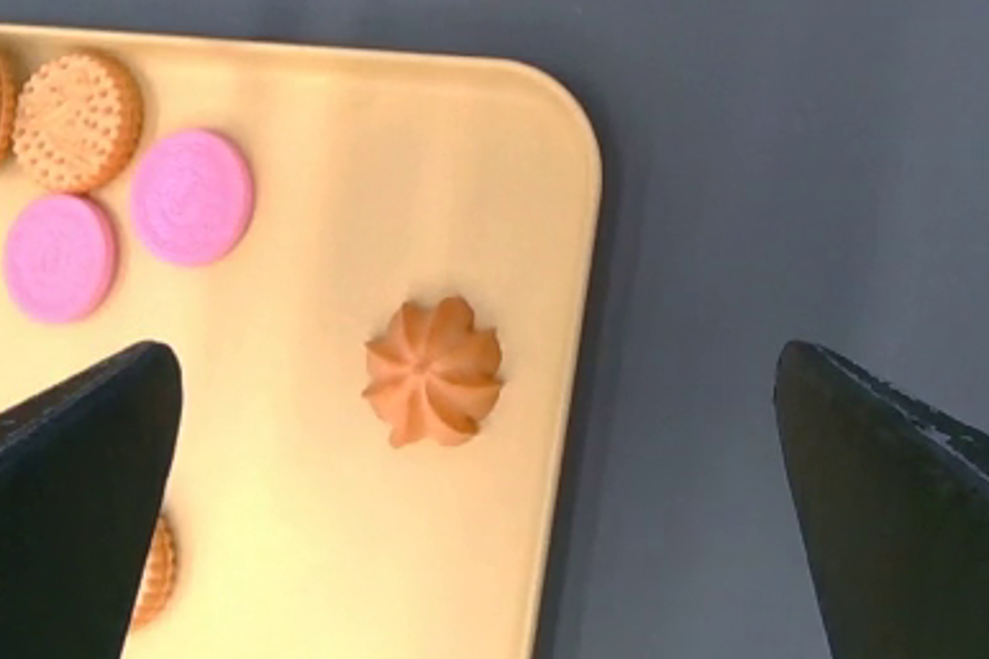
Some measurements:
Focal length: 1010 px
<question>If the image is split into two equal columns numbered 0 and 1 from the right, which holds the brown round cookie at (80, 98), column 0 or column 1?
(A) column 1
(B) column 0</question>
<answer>A</answer>
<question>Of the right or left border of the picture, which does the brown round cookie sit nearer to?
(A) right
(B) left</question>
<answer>B</answer>
